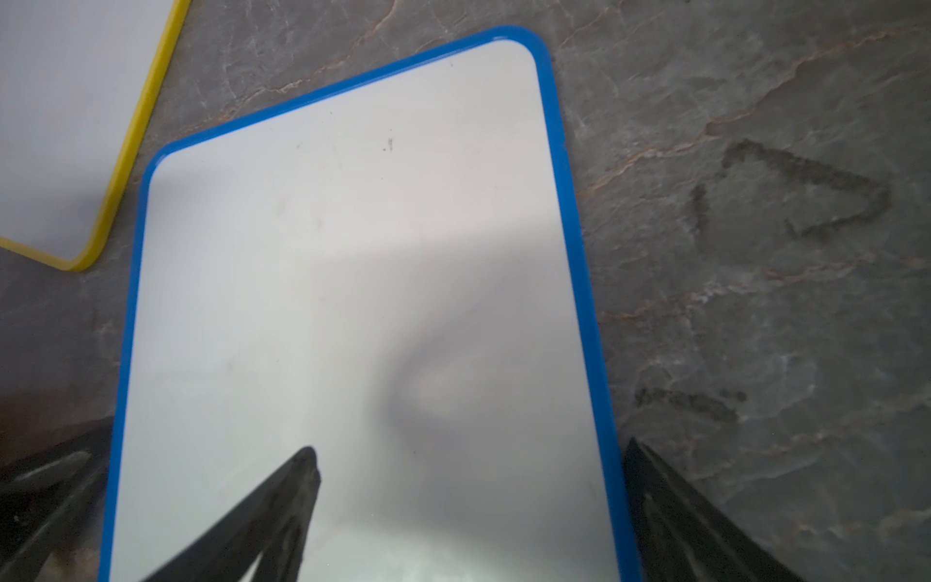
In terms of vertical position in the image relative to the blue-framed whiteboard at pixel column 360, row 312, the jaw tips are further down.
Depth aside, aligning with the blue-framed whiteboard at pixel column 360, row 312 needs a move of 4.3 cm left and 2.2 cm up.
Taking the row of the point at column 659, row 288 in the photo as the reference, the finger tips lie below it.
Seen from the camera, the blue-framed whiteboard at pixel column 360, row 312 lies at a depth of 12.8 cm.
